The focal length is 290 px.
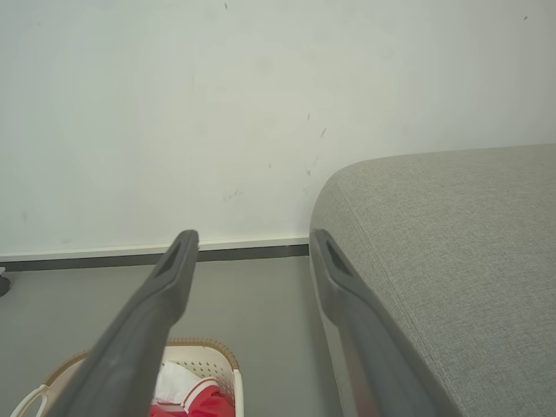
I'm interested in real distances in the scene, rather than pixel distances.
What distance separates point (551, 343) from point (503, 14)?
0.599 m

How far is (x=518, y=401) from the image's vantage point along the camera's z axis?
0.561 feet

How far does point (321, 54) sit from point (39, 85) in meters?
0.575

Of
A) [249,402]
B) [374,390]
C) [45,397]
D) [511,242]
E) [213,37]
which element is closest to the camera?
[374,390]

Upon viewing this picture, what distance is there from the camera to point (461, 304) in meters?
0.235

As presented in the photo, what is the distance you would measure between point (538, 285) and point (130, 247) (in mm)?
820

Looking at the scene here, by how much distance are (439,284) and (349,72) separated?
458 mm

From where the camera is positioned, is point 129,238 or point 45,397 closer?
point 45,397

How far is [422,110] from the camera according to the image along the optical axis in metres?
0.608

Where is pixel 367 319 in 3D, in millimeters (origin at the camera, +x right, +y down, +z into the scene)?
(23, 28, 70)

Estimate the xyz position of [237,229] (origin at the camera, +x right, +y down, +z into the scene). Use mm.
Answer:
(-106, 56, 739)

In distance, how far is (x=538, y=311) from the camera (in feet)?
0.694

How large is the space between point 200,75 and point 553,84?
2.346 ft

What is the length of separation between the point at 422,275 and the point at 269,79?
46.6 cm

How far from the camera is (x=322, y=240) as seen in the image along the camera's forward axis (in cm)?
10.4

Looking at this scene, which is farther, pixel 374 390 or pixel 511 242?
pixel 511 242

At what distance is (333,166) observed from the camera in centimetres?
66.3

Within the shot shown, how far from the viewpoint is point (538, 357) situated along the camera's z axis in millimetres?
186

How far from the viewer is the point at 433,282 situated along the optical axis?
10.30 inches

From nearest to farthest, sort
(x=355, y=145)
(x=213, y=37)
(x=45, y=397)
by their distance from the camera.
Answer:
(x=45, y=397), (x=213, y=37), (x=355, y=145)

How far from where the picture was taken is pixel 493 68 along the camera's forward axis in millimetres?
571

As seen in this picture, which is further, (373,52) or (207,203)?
(207,203)

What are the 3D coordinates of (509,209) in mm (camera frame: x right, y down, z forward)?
(259, 2, 318)
